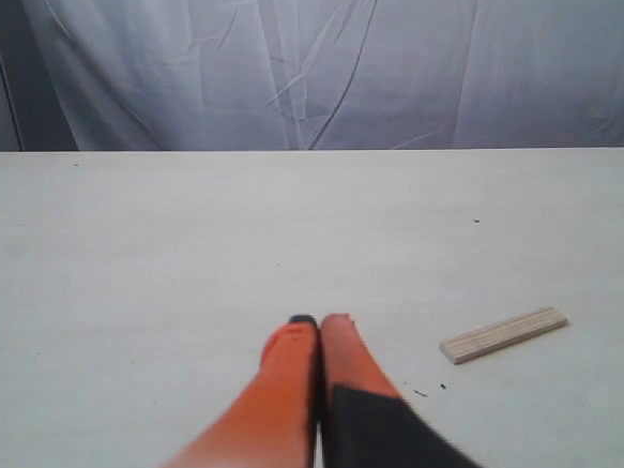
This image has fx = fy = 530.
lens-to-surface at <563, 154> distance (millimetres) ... 721
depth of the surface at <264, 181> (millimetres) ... 612
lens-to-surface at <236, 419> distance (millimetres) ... 77
